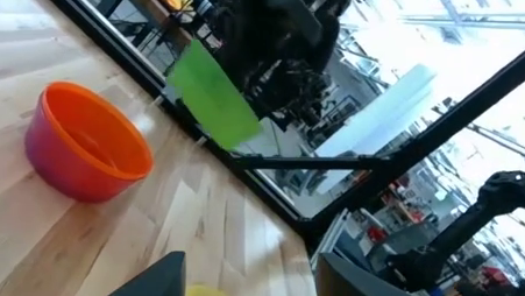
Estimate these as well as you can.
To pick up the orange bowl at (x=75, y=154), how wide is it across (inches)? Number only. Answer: 4.0
